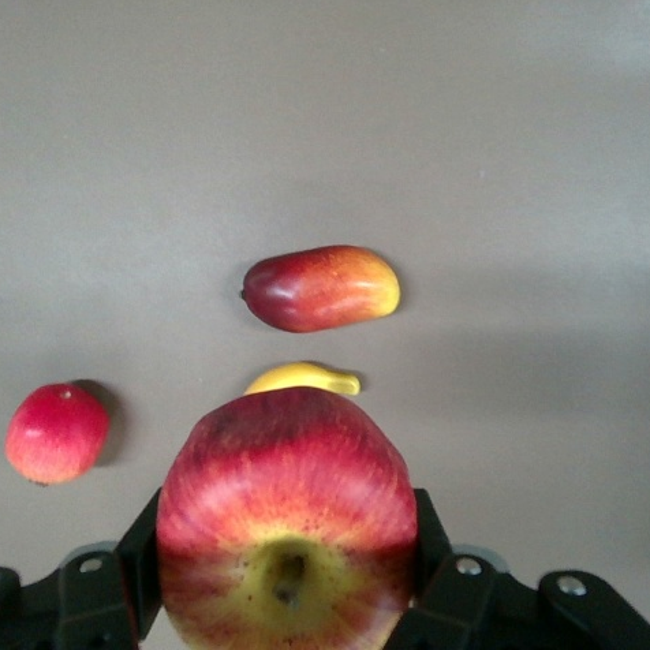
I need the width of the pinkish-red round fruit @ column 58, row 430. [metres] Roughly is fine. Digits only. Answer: 0.07
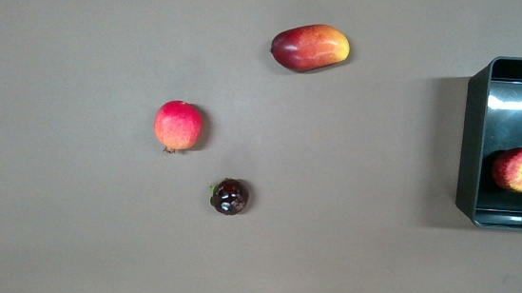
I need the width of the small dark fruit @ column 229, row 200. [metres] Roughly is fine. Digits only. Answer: 0.06
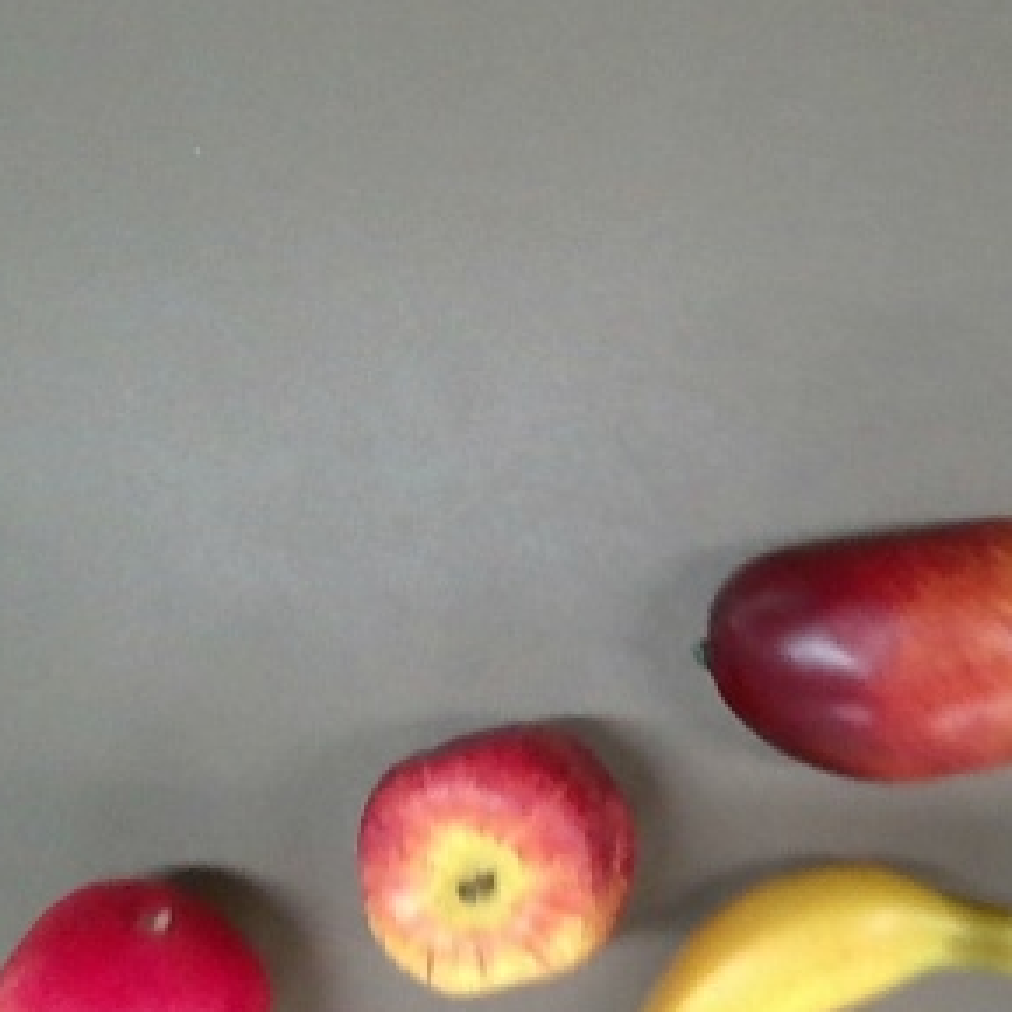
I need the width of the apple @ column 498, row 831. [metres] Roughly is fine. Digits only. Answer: 0.07
